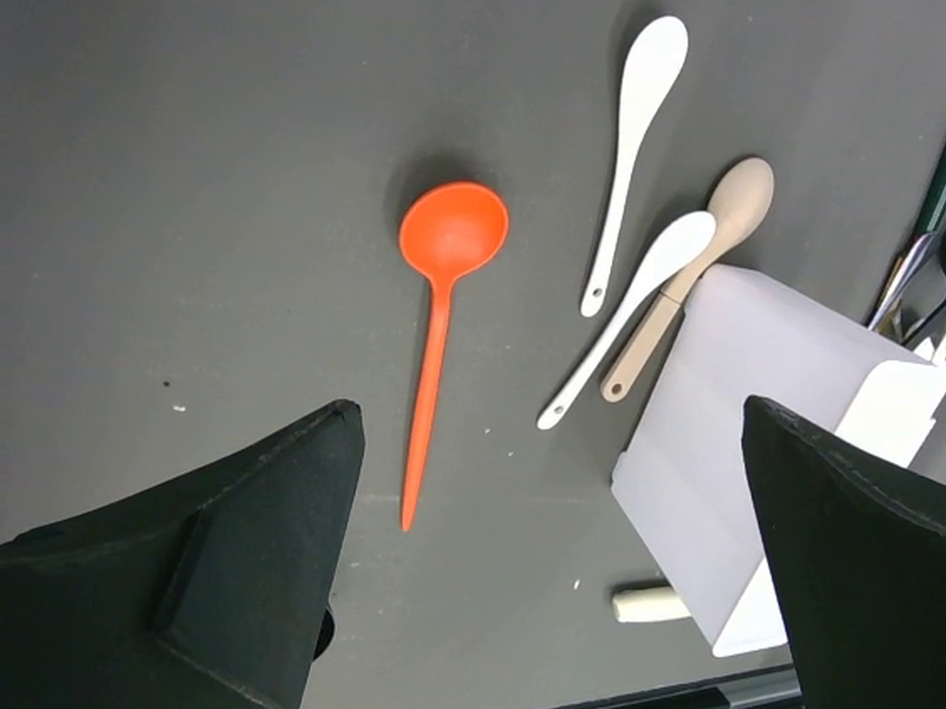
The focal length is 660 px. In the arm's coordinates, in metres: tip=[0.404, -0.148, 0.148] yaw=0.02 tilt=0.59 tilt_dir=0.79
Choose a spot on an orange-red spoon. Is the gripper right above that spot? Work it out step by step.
Orange-red spoon: at (453, 232)
Spot straight below the gripper: (415, 253)
Gap right in the picture ≈ 0.014 m
Gap up in the picture ≈ 0.008 m
Picture right, in the arm's axes = (cos(yaw), sin(yaw)) = (cos(0.02), sin(0.02)) = (1.000, 0.020)
Picture up, in the arm's axes = (-sin(yaw), cos(yaw)) = (-0.020, 1.000)
Move = gap right * picture right + gap up * picture up = 0.014 * (1.000, 0.020) + 0.008 * (-0.020, 1.000) = (0.014, 0.008) m
Goal = tip + move = (0.404, -0.148) + (0.014, 0.008) = (0.418, -0.140) m
Distance to move = sqrt(0.014^2 + 0.008^2) = 0.016 m
Lined up (within 0.02 m)? 0.016 < 0.02, so yes
